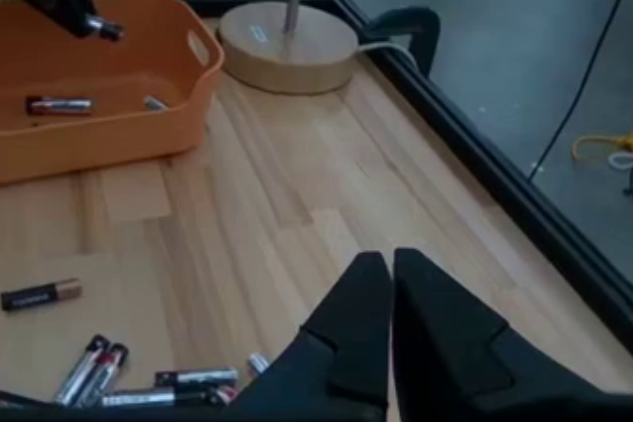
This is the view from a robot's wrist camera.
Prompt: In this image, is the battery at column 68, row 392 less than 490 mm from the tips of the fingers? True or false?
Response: true

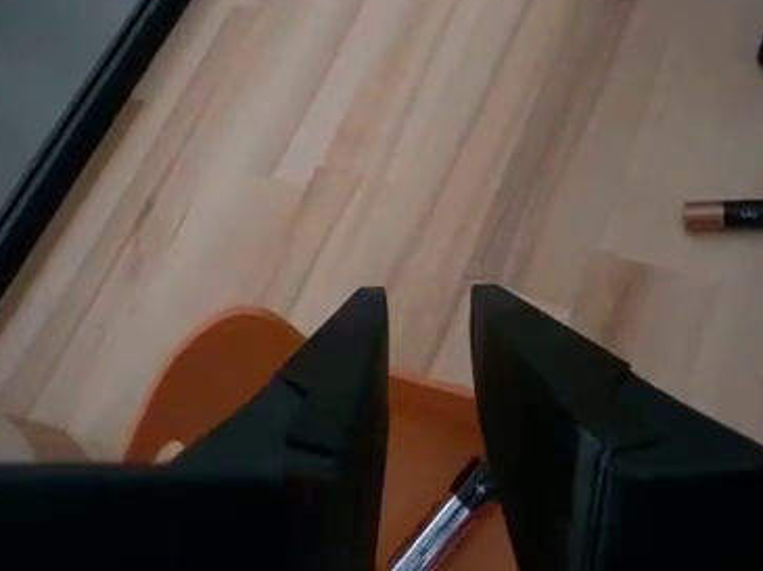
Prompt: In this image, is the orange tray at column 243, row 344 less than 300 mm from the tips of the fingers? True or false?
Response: true

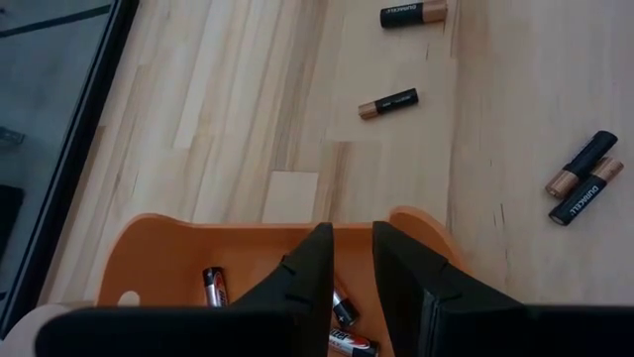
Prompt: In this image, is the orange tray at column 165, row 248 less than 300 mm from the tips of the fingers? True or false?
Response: true

